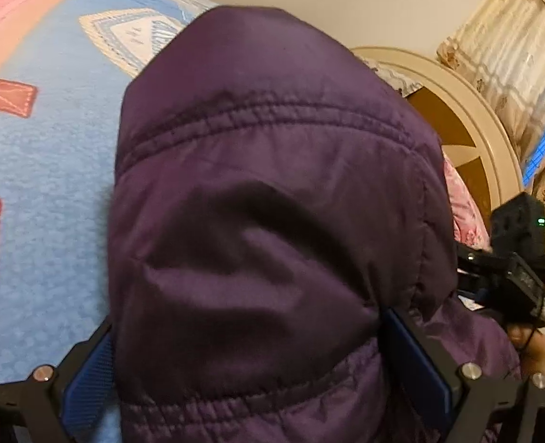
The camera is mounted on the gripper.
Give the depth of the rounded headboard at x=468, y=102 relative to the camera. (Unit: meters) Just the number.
1.035
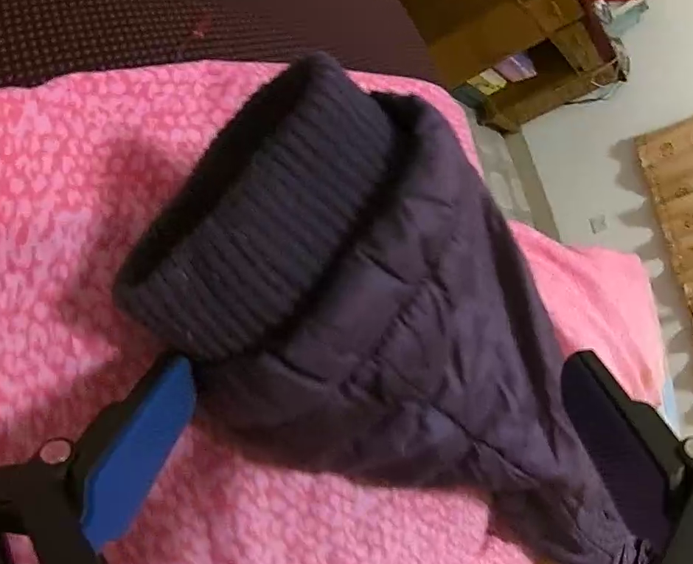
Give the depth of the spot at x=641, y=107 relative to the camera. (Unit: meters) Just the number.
1.687
